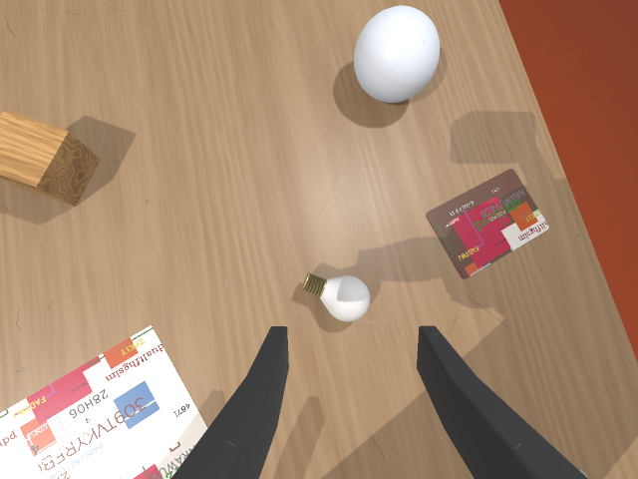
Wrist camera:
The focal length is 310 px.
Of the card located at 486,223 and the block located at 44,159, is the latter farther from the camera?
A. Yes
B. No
B. No
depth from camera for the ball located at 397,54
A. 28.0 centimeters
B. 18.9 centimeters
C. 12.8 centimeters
B. 18.9 centimeters
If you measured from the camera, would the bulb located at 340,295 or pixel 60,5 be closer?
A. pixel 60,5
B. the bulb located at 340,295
B. the bulb located at 340,295
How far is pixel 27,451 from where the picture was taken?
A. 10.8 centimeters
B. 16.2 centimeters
B. 16.2 centimeters
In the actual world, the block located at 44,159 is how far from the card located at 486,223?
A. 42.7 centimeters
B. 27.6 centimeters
B. 27.6 centimeters
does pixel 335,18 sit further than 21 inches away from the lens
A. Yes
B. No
B. No
